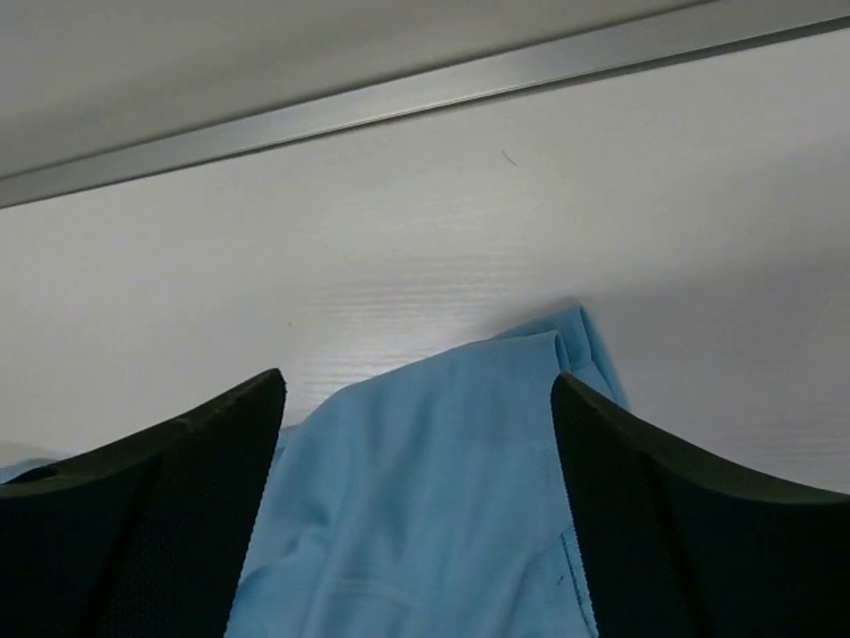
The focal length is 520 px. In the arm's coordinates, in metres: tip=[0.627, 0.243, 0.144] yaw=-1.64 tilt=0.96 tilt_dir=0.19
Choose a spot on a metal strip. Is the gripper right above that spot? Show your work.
Metal strip: at (715, 25)
Going straight down, the gripper lands at: (504, 364)
Error right in the picture ≈ 0.095 m
Error up in the picture ≈ 0.150 m
Picture right, in the arm's axes = (cos(yaw), sin(yaw)) = (cos(-1.64), sin(-1.64)) = (-0.069, -0.998)
Picture up, in the arm's axes = (-sin(yaw), cos(yaw)) = (0.998, -0.069)
Move = error right × picture right + error up × picture up = 0.095 × (-0.069, -0.998) + 0.150 × (0.998, -0.069) = (0.143, -0.105) m
Target = tip + move = (0.627, 0.243) + (0.143, -0.105) = (0.770, 0.138) m
Distance to move = √(0.143² + (-0.105)²) = 0.177 m
Lined up (within 0.02 m)? 0.177 ≥ 0.02, so no
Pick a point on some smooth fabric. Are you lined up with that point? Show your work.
Smooth fabric: at (415, 517)
Going straight down, the gripper lands at: (504, 364)
Error right in the picture ≈ -0.047 m
Error up in the picture ≈ -0.081 m
Picture right, in the arm's axes = (cos(yaw), sin(yaw)) = (cos(-1.64), sin(-1.64)) = (-0.069, -0.998)
Picture up, in the arm's axes = (-sin(yaw), cos(yaw)) = (0.998, -0.069)
Move = error right × picture right + error up × picture up = -0.047 × (-0.069, -0.998) + (-0.081) × (0.998, -0.069) = (-0.078, 0.052) m
Target = tip + move = (0.627, 0.243) + (-0.078, 0.052) = (0.549, 0.295) m
Distance to move = √((-0.078)² + 0.052²) = 0.094 m
Lined up (within 0.02 m)? 0.094 ≥ 0.02, so no
